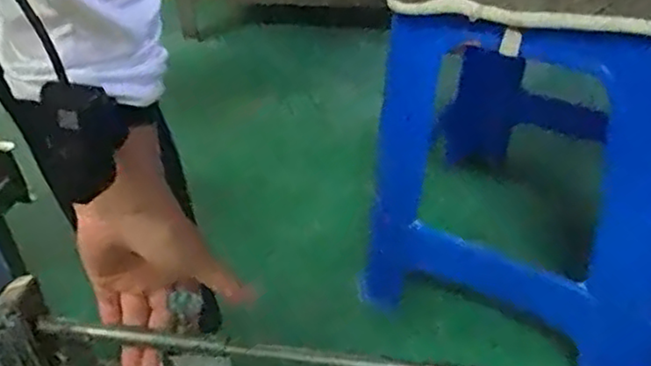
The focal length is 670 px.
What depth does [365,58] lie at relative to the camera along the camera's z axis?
4.222 feet

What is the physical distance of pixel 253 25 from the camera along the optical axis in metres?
1.407

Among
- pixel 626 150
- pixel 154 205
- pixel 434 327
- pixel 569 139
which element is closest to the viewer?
pixel 154 205

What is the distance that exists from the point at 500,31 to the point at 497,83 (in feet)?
1.304

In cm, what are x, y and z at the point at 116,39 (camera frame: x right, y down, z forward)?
(-11.9, -8.2, 38.4)

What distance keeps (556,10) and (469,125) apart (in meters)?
0.487

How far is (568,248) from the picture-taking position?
97.2 centimetres

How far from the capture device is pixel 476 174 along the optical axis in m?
1.018

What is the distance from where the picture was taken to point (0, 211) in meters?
0.828

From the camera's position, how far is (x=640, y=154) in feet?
1.942

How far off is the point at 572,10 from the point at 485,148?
492mm

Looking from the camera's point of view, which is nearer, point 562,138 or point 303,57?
point 562,138

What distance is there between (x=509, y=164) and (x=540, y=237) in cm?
11.6

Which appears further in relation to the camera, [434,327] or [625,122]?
[434,327]

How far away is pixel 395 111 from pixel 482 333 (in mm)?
284

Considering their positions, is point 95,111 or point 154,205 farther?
point 154,205

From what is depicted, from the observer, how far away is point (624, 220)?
2.120 ft

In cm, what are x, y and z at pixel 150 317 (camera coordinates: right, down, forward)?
(-13.9, 10.7, 55.1)

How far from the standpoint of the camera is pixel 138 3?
15.58 inches

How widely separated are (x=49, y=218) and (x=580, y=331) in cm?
67.9

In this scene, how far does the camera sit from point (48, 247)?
2.999 feet

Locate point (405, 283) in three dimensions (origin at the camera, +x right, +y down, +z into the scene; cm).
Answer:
(9.9, 12.3, 83.3)

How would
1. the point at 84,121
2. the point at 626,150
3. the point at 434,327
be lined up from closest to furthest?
the point at 84,121 → the point at 626,150 → the point at 434,327
